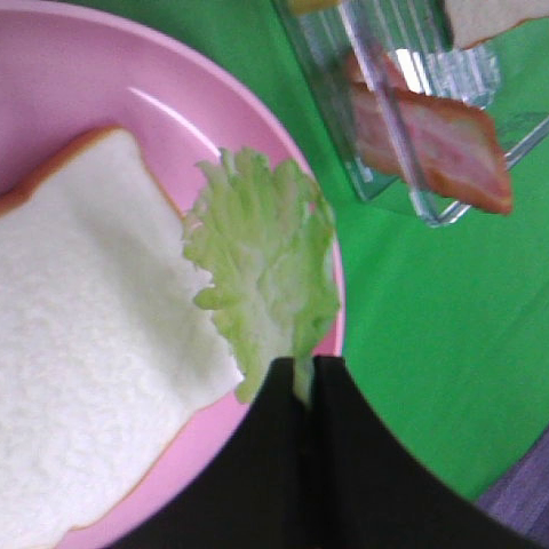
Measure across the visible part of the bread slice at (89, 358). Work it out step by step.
Real size ≈ 12.6 cm
Edge pixels: (89, 134), (89, 522)
Apparent size = 522 - 134 = 388 px
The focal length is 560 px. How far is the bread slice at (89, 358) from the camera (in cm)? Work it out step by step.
Distance = focal length · real size / apparent size = 560 · 12.6 / 388 = 18.2 cm
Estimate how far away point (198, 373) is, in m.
0.20
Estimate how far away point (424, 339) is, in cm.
31.9
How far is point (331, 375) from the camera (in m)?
0.11
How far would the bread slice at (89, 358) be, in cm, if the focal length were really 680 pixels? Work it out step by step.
Distance = focal length · real size / apparent size = 680 · 12.6 / 388 = 22.1 cm
